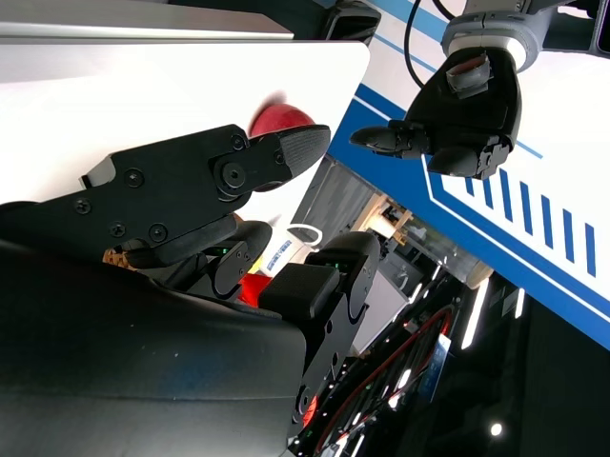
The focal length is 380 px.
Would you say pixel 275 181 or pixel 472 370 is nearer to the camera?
pixel 275 181

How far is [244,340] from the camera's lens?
0.073 m

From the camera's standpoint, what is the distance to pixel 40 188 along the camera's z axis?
0.788 ft

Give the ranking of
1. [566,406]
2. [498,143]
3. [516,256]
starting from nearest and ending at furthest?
[498,143], [516,256], [566,406]

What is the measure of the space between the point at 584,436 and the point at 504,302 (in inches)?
65.57

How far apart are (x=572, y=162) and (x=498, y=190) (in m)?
0.177

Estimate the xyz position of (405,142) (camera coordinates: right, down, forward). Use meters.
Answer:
(0.081, -0.074, 0.312)

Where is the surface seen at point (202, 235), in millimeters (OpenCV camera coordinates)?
(-24, 1, 85)

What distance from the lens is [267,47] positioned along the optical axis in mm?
336

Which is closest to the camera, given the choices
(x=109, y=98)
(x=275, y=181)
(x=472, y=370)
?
(x=275, y=181)

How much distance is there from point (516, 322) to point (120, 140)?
4.034 m

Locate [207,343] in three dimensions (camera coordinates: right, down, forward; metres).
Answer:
(-0.018, 0.020, 0.066)

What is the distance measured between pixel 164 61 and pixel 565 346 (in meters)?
3.611

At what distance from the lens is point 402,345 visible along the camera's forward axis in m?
4.561

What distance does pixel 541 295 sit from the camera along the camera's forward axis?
104.5 centimetres

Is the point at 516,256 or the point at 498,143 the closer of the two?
the point at 498,143

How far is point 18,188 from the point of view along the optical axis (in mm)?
227

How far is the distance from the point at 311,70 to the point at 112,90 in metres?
0.271

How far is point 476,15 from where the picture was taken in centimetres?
30.8

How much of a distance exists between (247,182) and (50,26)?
16.8 centimetres

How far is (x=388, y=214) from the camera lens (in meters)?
1.327

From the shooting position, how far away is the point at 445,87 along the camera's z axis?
1.043ft

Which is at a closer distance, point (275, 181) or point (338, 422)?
point (275, 181)
